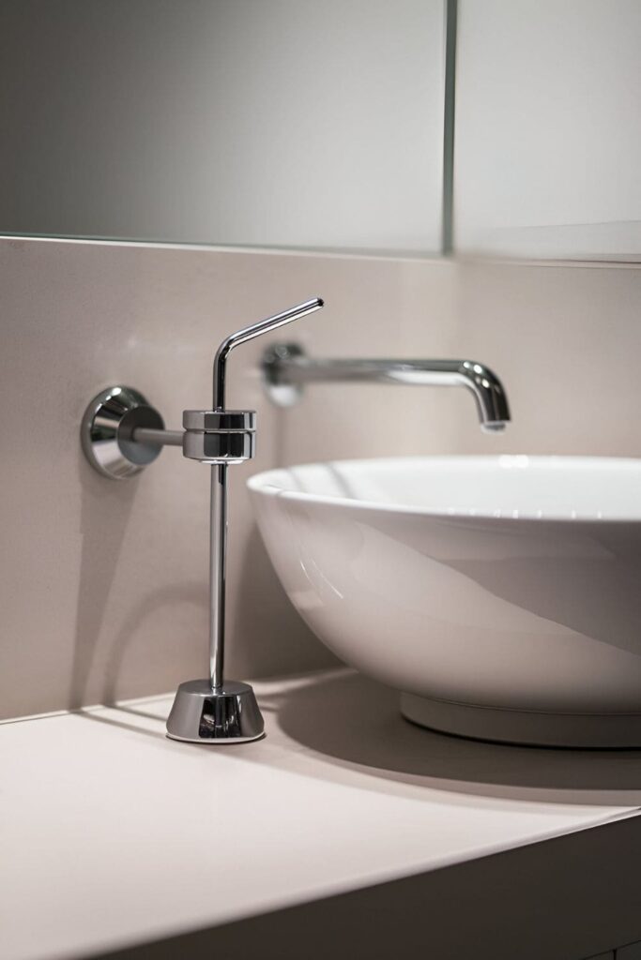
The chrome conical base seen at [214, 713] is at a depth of 117.6 centimeters.
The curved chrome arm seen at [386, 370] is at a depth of 130.0 centimeters.
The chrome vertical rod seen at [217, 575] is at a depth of 118.0 centimeters.
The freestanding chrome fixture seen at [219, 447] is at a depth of 115.5 centimeters.
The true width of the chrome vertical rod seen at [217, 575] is 1.0 centimeters.
